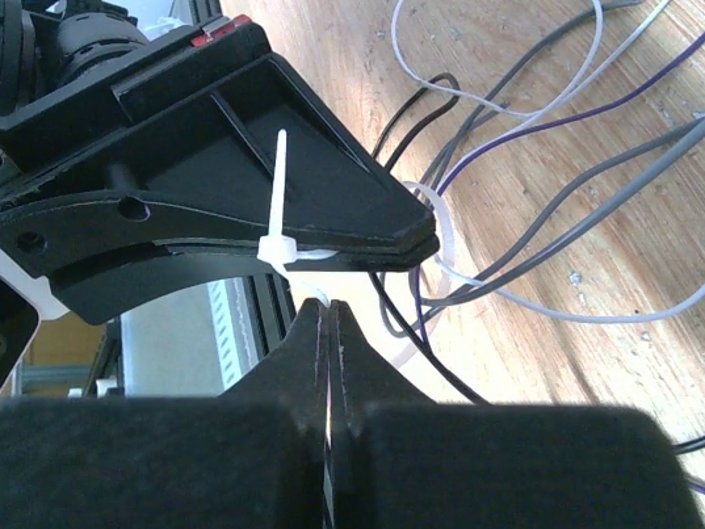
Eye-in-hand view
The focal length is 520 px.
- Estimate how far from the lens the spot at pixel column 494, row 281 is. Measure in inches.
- About 8.1 in from the camera.
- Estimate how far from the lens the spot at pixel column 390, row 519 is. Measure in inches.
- About 1.1 in from the camera.
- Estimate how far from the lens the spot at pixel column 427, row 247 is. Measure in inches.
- About 5.3 in from the camera.
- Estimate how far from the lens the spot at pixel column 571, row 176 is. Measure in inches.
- About 7.3 in from the camera.
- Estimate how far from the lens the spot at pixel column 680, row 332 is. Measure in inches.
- About 6.1 in from the camera.
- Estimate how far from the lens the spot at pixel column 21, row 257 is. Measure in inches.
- About 5.8 in from the camera.
